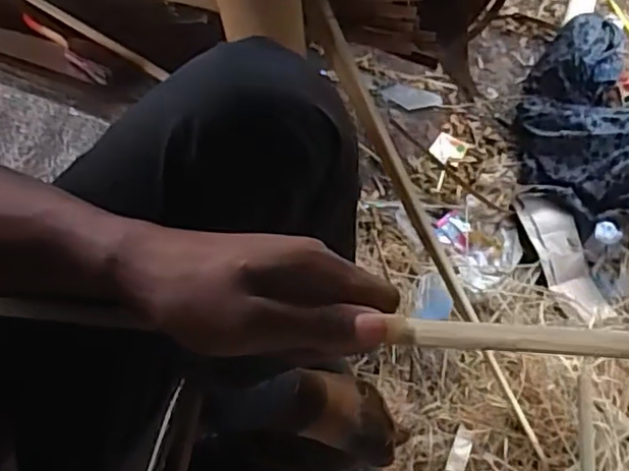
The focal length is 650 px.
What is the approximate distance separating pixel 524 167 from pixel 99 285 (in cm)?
120.5

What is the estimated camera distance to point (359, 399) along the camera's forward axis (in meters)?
0.693

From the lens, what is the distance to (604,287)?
4.293ft

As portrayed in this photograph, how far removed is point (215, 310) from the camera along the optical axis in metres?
0.278

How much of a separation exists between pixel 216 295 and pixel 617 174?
1.200 m

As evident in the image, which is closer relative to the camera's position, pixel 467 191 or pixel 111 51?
pixel 111 51

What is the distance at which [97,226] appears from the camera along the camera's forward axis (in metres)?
0.315

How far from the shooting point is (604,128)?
4.298 ft

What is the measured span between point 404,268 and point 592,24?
679 mm

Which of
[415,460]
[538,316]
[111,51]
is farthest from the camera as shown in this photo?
[538,316]

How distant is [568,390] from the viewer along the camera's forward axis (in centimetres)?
112.4

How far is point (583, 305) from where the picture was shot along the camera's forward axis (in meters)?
1.228

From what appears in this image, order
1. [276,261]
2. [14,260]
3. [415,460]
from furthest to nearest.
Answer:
[415,460]
[14,260]
[276,261]

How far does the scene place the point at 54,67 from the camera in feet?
2.599

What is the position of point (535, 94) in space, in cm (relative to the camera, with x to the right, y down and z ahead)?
(49.3, -31.5, 142.5)

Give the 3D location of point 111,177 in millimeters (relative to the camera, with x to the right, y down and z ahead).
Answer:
(-113, -32, 376)

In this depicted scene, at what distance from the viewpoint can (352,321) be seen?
277 mm

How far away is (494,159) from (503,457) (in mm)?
633

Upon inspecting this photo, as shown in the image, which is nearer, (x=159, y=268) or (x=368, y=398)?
(x=159, y=268)

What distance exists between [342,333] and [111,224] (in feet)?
0.404

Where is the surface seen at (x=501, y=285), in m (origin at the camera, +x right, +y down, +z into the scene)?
(0.373, 0.100, 1.278)

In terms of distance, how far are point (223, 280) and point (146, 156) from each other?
11.5cm

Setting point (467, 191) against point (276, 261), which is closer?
point (276, 261)
